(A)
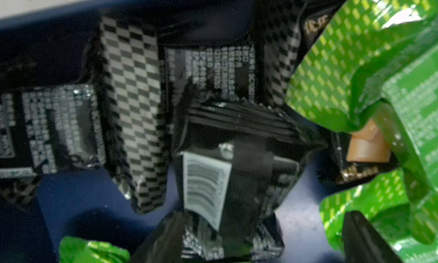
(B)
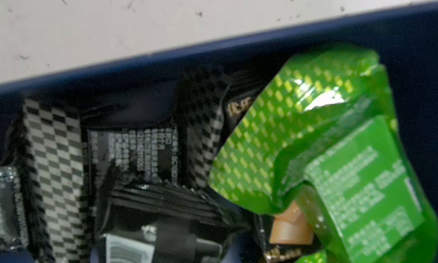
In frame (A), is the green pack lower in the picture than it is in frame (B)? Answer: No.
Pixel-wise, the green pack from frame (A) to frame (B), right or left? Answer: Left.
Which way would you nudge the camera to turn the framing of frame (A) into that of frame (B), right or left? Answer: Right.
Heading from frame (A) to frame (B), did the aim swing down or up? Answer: Up.
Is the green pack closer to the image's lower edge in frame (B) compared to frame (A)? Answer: Yes.
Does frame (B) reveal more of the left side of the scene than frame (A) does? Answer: No.
